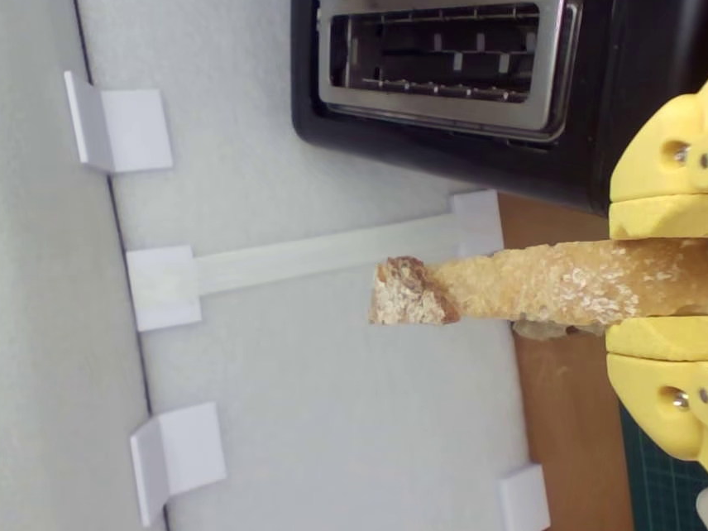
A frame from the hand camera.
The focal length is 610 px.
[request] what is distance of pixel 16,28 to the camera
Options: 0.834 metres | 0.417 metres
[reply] 0.417 metres
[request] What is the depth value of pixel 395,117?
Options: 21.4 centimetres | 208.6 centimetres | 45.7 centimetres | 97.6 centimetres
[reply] 45.7 centimetres
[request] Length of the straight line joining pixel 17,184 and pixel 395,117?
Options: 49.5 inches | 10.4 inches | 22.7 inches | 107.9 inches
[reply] 10.4 inches
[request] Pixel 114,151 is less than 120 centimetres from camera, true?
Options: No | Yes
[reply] Yes
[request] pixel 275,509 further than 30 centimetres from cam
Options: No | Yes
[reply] Yes
